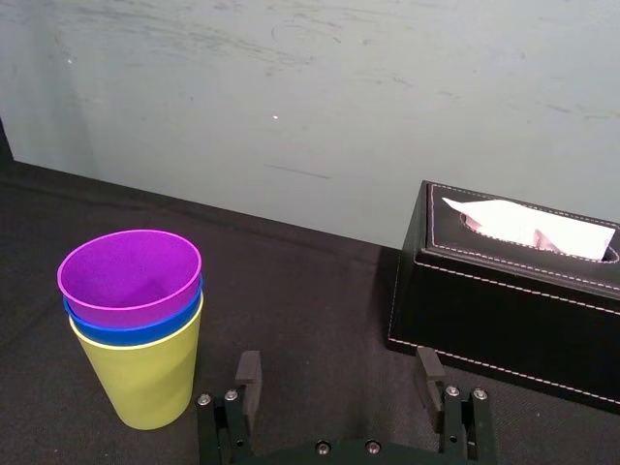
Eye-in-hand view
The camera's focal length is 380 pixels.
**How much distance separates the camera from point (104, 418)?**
~22.5 cm

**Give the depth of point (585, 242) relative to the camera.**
~26.8 cm

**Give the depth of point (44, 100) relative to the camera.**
~75.1 cm

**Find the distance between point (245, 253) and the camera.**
~38.1 cm

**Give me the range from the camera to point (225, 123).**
~67.8 cm

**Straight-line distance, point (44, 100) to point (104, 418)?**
~77.0 cm

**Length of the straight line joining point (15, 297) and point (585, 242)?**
~42.8 cm

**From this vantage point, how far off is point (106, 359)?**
~17.8 cm

